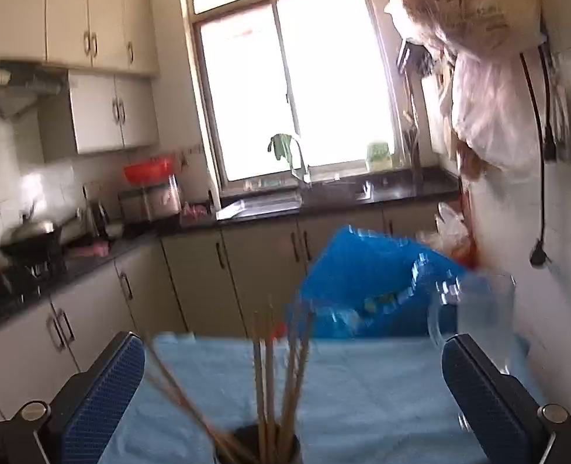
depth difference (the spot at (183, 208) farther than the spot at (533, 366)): 154 cm
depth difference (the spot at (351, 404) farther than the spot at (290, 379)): 14 cm
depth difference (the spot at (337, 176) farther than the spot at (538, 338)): 146 cm
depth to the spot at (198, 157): 217 cm
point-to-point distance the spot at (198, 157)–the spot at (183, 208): 33 cm
